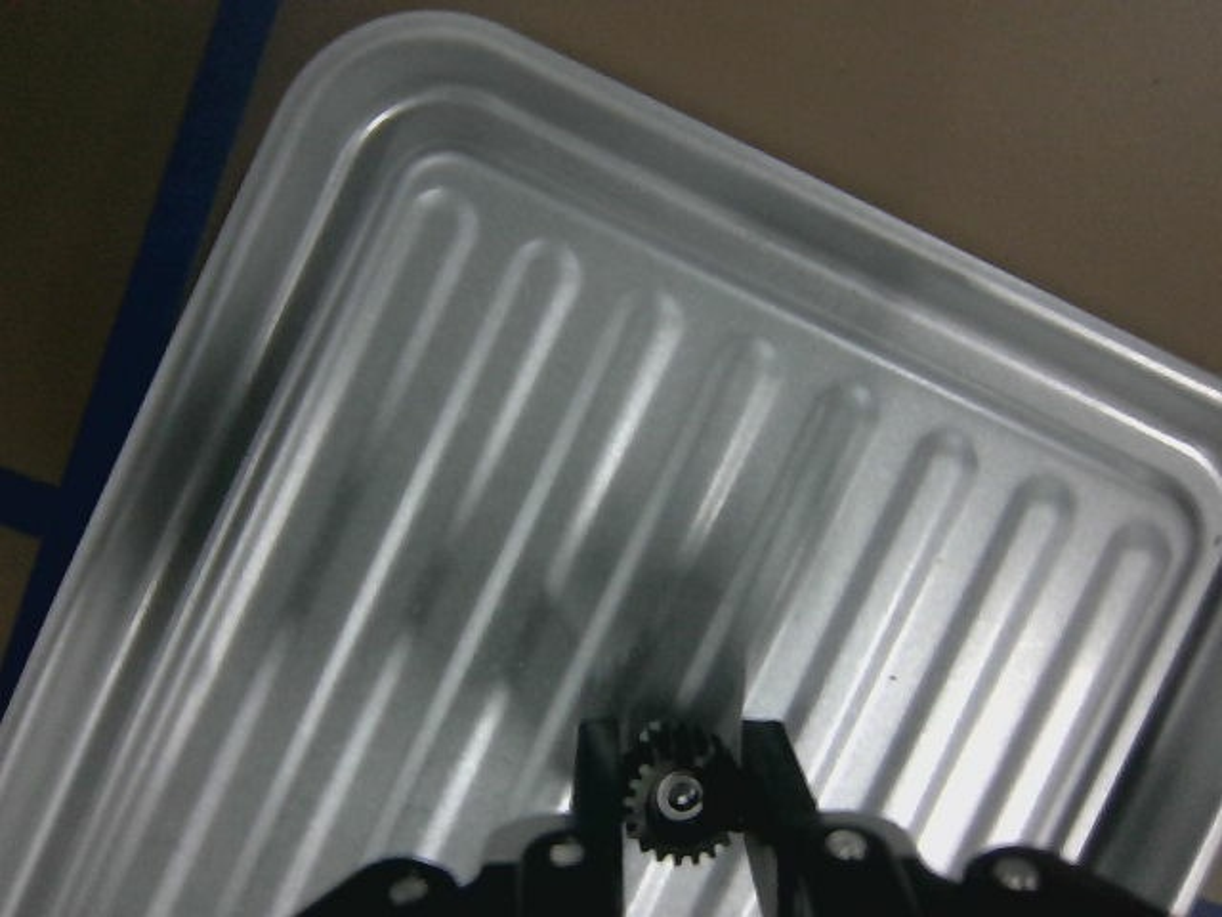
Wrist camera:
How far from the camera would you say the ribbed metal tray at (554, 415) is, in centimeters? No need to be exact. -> Its depth is about 16 cm.
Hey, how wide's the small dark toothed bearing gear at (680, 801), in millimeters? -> Around 16 mm, I'd say.
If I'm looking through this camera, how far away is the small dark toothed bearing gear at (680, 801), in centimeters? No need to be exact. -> About 14 cm from the camera.
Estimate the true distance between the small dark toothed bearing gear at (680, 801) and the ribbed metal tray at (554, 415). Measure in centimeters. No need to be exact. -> roughly 7 cm
